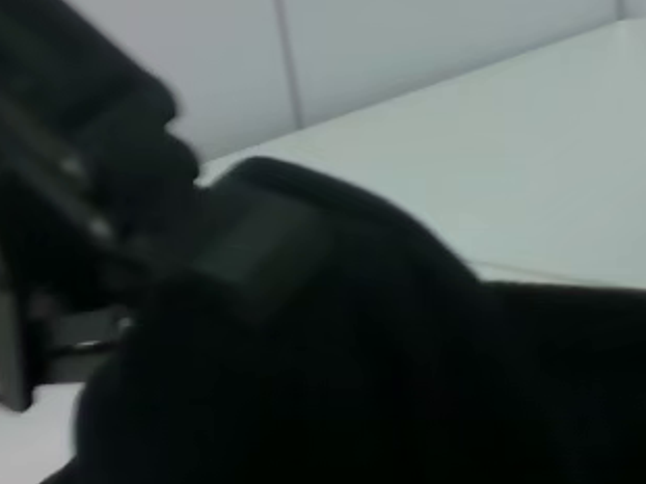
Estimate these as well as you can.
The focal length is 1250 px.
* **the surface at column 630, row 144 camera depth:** 78.8 cm
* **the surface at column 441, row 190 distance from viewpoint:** 76.0 cm
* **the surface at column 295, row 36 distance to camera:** 100.4 cm
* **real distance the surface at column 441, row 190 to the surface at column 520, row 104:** 22.5 cm
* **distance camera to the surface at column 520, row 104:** 95.7 cm
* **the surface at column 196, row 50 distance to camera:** 95.5 cm
